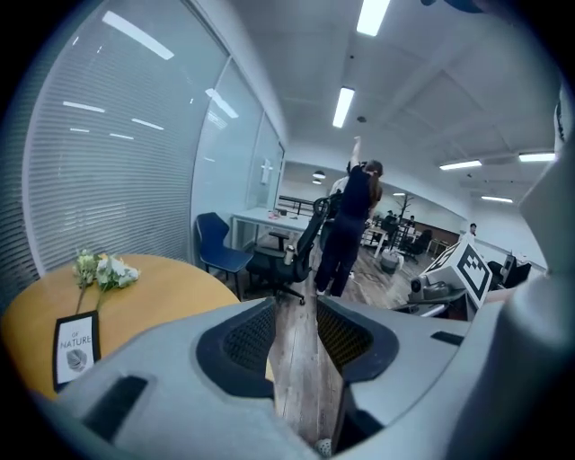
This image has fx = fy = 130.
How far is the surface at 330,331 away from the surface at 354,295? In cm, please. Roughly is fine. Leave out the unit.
197

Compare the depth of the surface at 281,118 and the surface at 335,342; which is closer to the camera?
surface at 335,342

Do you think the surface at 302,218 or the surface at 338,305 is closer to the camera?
surface at 338,305

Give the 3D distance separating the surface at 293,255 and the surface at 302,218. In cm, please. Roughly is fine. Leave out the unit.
101

